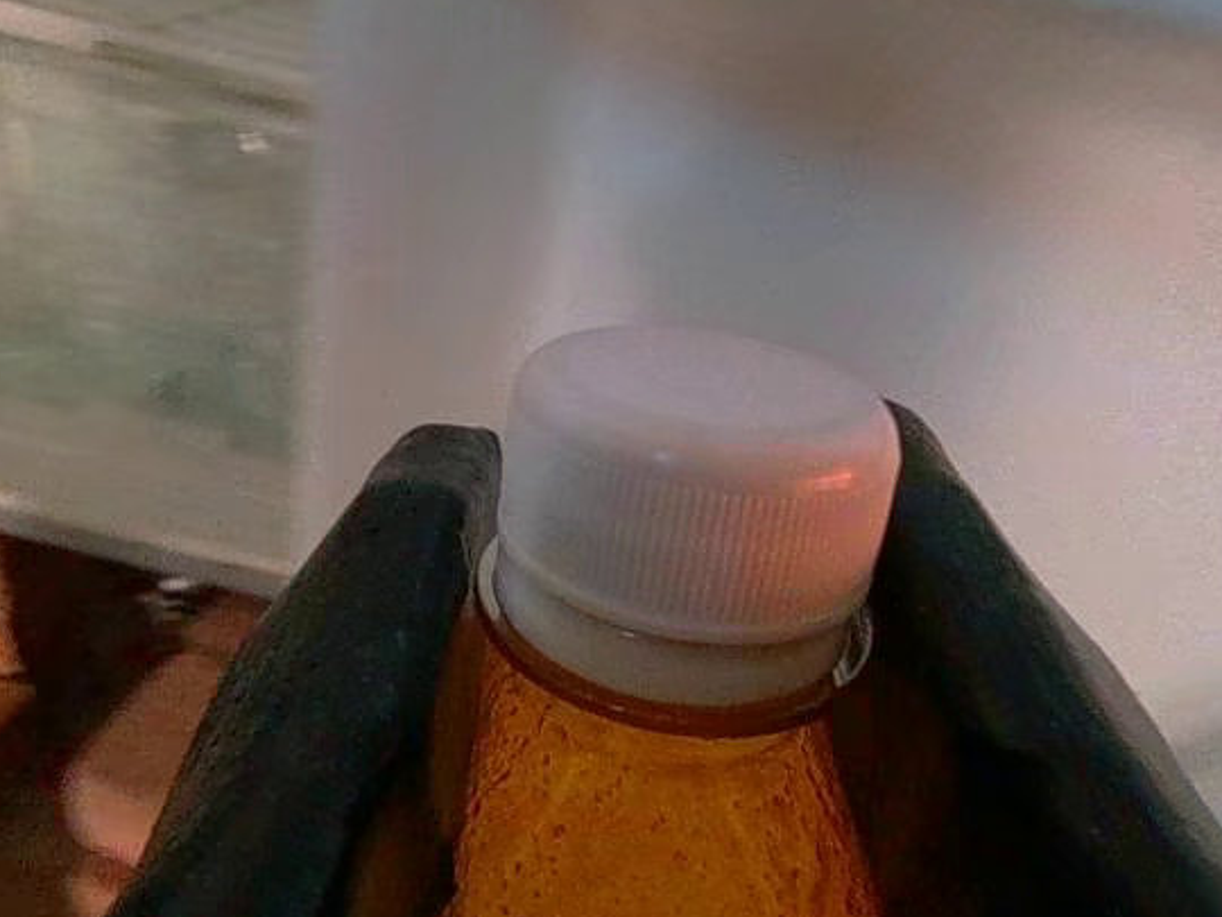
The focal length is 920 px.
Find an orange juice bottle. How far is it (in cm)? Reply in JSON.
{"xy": [677, 564], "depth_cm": 6.0}
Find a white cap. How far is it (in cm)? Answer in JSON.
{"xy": [702, 476], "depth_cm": 5.9}
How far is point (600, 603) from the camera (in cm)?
6.2
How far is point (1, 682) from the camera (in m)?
0.61
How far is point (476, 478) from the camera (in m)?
0.08
